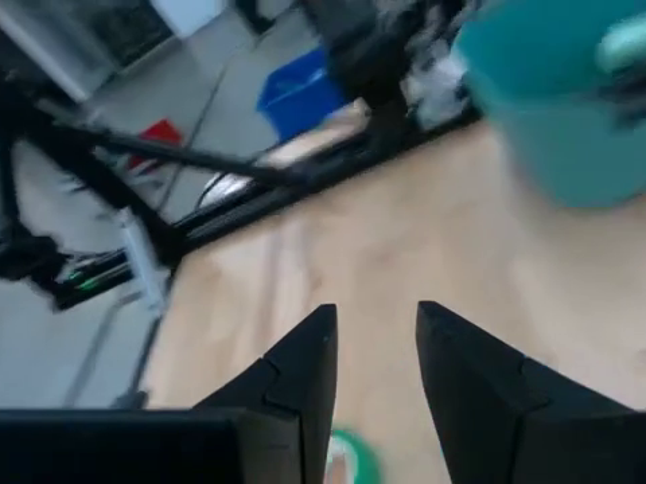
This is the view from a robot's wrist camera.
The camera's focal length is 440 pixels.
depth reading for the point at [407, 382] = 13.1 inches
closest to lens, the point at [253, 79] or the point at [318, 186] = The point at [318, 186]
the point at [404, 110]/the point at [299, 97] closer to camera = The point at [404, 110]
